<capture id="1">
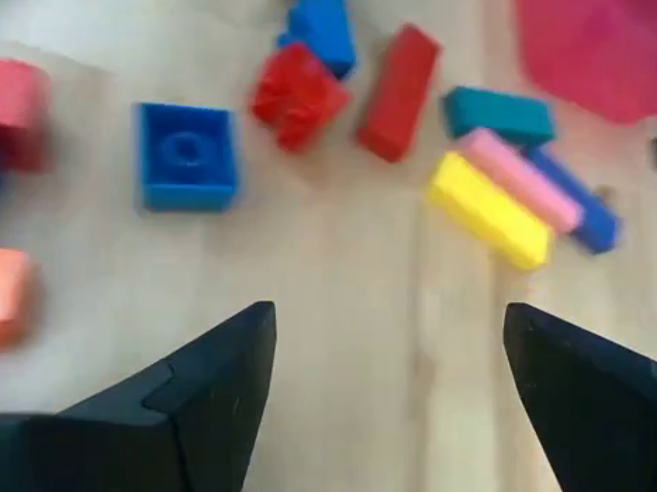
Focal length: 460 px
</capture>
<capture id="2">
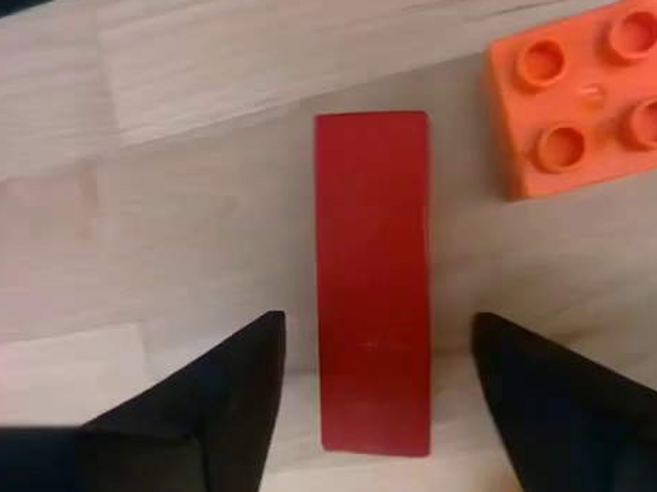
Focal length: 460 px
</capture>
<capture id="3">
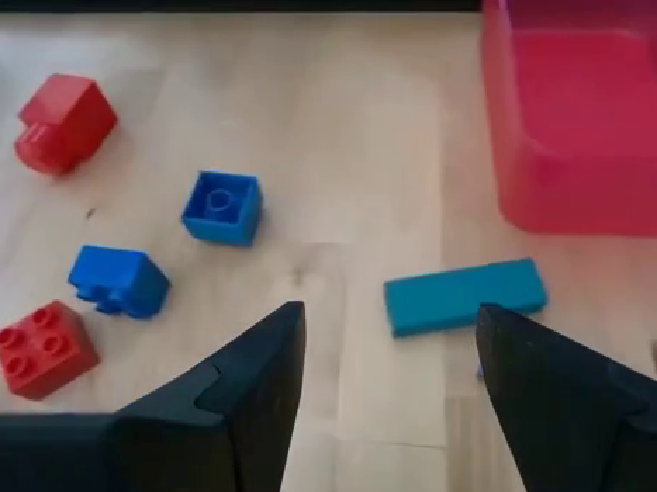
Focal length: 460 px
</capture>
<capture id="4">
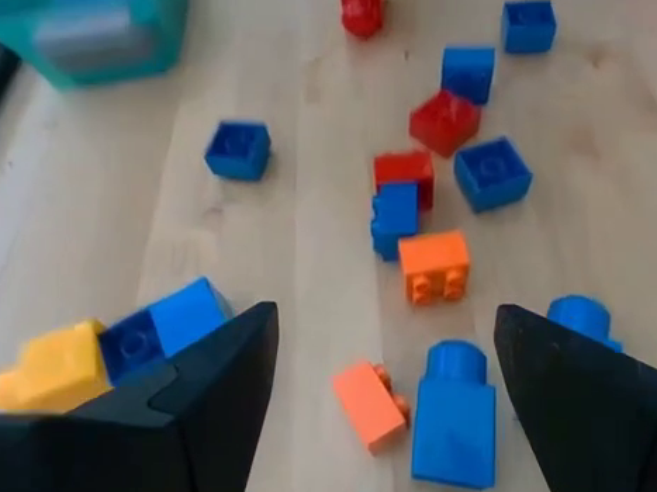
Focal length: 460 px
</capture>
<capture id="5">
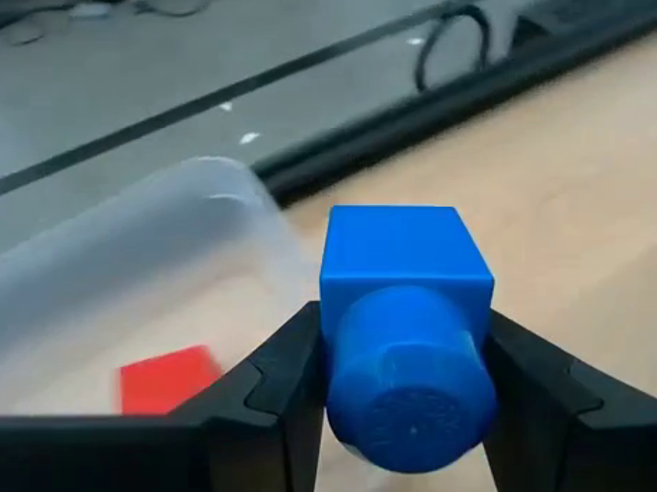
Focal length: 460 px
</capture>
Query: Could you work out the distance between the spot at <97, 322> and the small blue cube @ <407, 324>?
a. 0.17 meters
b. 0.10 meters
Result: a. 0.17 meters
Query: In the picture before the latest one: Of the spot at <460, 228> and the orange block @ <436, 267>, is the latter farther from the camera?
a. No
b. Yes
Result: a. No
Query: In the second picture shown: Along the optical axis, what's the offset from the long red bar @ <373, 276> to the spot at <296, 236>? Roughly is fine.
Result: 0.03 meters
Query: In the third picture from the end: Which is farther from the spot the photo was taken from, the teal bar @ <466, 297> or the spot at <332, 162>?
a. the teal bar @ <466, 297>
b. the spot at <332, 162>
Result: b. the spot at <332, 162>
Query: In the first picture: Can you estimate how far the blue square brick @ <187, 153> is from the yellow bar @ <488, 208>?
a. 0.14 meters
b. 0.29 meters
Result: a. 0.14 meters
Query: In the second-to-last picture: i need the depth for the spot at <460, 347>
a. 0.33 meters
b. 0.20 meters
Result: b. 0.20 meters
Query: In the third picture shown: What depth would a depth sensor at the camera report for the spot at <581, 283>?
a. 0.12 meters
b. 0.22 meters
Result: b. 0.22 meters
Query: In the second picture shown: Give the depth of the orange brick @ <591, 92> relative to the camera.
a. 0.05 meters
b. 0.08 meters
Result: b. 0.08 meters
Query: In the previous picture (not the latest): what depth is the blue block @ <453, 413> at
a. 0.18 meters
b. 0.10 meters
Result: a. 0.18 meters
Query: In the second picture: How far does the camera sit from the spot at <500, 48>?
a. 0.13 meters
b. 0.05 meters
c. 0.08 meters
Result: c. 0.08 meters
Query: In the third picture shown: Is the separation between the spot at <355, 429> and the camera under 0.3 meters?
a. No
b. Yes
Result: b. Yes
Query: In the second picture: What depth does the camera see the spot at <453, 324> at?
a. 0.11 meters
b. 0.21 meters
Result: a. 0.11 meters
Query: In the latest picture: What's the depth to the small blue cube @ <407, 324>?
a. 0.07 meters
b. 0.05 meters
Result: a. 0.07 meters
